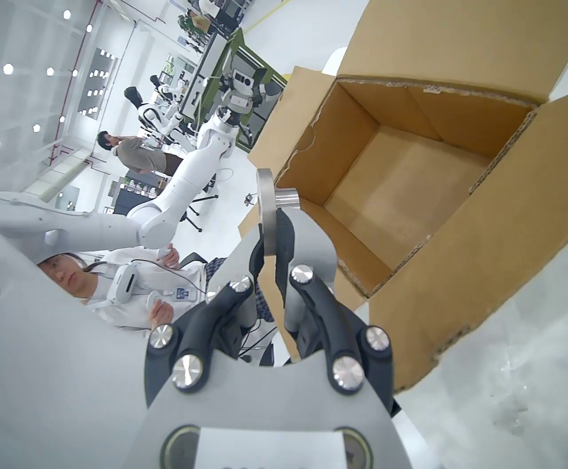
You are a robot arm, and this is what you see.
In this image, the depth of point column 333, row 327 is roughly 6.7 centimeters.
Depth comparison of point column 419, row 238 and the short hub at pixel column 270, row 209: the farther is point column 419, row 238.
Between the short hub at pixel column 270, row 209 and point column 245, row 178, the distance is 238.7 centimeters.
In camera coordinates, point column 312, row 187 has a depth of 49.0 centimeters.
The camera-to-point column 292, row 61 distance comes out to 252.1 centimeters.
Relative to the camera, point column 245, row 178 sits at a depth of 241.8 centimeters.
